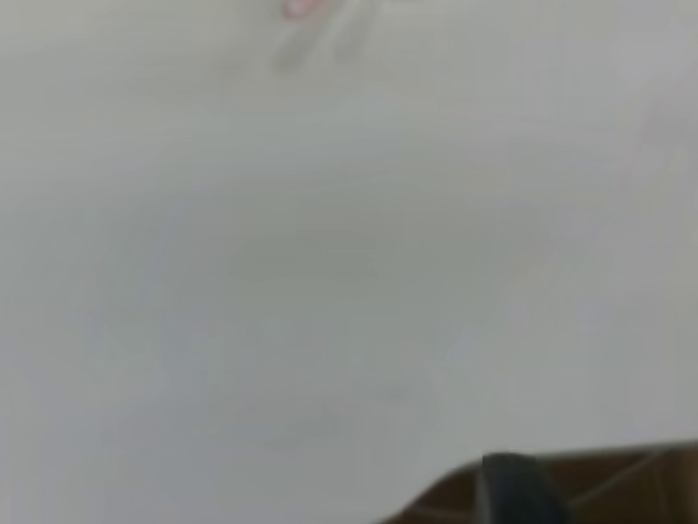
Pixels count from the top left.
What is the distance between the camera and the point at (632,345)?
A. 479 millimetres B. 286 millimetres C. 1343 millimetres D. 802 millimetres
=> A
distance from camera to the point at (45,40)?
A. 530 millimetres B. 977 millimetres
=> A
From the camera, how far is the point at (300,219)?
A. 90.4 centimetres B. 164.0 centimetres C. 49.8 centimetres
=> C
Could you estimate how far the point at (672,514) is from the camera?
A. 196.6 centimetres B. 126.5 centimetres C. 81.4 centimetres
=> B
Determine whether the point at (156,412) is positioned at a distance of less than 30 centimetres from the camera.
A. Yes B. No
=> B
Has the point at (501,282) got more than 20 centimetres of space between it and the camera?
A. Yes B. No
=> A
